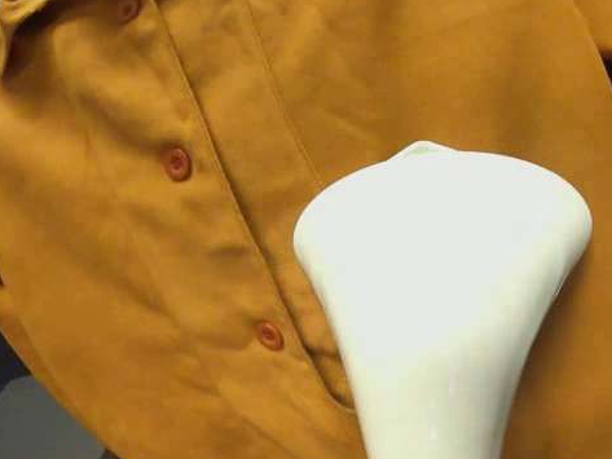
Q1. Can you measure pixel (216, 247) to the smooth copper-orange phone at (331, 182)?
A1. This photo doesn't show any smooth copper-orange phone.

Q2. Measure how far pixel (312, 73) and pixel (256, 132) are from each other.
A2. The distance of pixel (312, 73) from pixel (256, 132) is about 1.4 inches.

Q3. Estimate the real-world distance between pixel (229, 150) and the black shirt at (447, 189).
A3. I don't see the black shirt anywhere in the frame.

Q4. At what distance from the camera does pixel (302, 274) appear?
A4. Pixel (302, 274) is at a depth of 7.1 inches.

